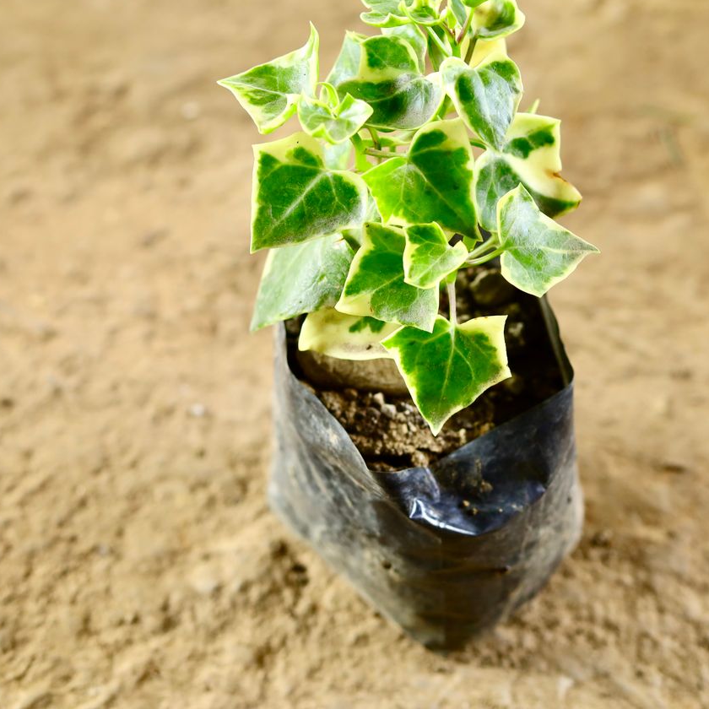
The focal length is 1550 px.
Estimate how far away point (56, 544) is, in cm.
64.6
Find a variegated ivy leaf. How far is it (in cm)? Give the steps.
Position in the image: (450, 364)
Endpoints: (406, 383), (503, 340)
Apparent size = sqrt((503 - 406)^2 + (383 - 340)^2) = 106 px
Physical size ≈ 3.5 cm
Distance from the camera = focal length * physical size / apparent size = 1550 * 3.5 / 106 = 51.2 cm
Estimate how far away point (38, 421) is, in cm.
69.5
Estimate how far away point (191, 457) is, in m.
0.686
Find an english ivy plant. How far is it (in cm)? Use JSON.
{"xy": [407, 181], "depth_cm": 49.3}
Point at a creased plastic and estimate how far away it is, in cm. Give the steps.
Position in the image: (434, 509)
Endpoints: (268, 486), (579, 533)
Apparent size = sqrt((579 - 268)^2 + (533 - 486)^2) = 315 px
Physical size ≈ 11.6 cm
Distance from the camera = focal length * physical size / apparent size = 1550 * 11.6 / 315 = 57.1 cm
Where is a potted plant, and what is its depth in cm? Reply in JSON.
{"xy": [417, 305], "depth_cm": 49.8}
